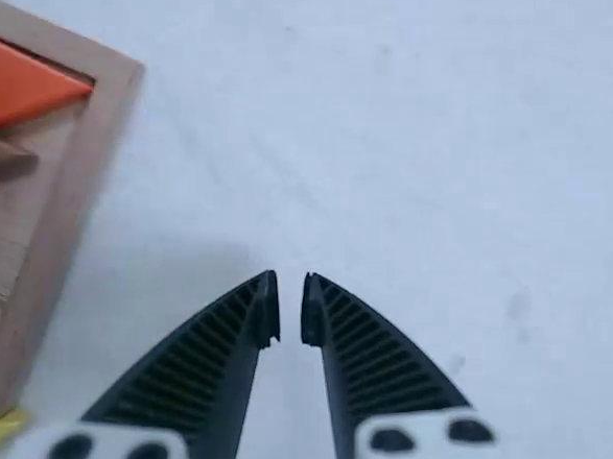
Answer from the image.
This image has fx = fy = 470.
1. How far does the surface at (x=199, y=201) lie from the point of view of this shot in cm? Just the number.
17.1
2. How far does the surface at (x=78, y=247) lie from the point of view of this shot in cm? Just the number.
17.3
3. How far does the surface at (x=202, y=379) lie from the point of view of this shot in cm? Just the number.
9.3
4. How far does the surface at (x=237, y=74) lie from the point of view of this shot in cm? Just the number.
16.7
5. How far does the surface at (x=372, y=164) lie from the point of view of this shot in cm? Just the number.
17.0
6. How far does the surface at (x=440, y=18) lie from the point of view of this shot in cm? Just the number.
16.6
7. In this picture, how far from the camera is the surface at (x=429, y=380) in cm? Just the number.
9.1
8. How much is the distance from the surface at (x=199, y=201) to the surface at (x=237, y=74) in cm? Just the number.
4.7
